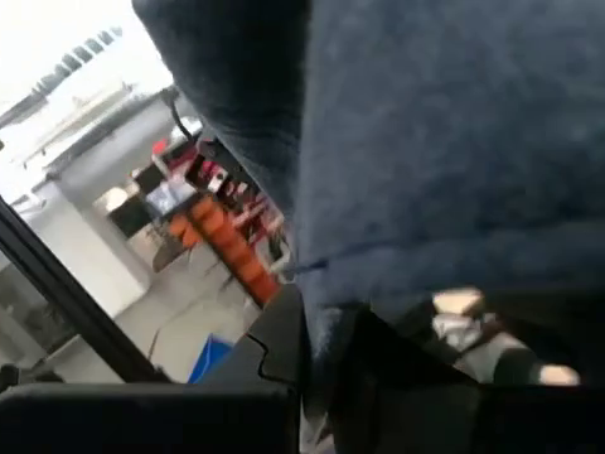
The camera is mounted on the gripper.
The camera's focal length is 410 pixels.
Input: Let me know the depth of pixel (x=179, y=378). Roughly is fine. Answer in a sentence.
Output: Pixel (x=179, y=378) lies at roughly 3.1 m from the camera.
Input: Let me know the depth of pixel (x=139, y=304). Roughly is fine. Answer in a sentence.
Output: Pixel (x=139, y=304) lies at roughly 4.6 m from the camera.
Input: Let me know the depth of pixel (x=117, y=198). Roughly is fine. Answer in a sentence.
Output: Pixel (x=117, y=198) lies at roughly 4.3 m from the camera.
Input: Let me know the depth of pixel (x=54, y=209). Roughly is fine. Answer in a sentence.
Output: Pixel (x=54, y=209) lies at roughly 4.3 m from the camera.
